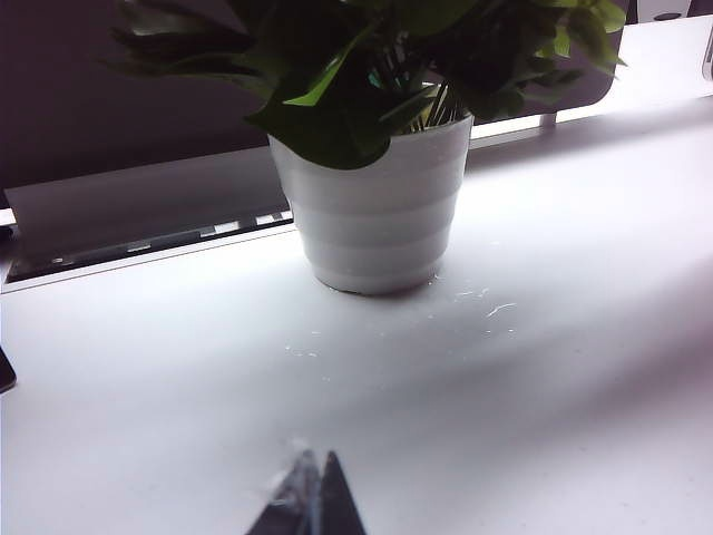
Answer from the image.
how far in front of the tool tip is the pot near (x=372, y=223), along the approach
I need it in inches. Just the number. 10.0
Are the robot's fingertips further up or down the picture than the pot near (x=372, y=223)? down
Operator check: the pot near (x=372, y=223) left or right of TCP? right
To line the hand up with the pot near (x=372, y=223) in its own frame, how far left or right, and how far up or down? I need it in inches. 0.4 right; 2.4 down
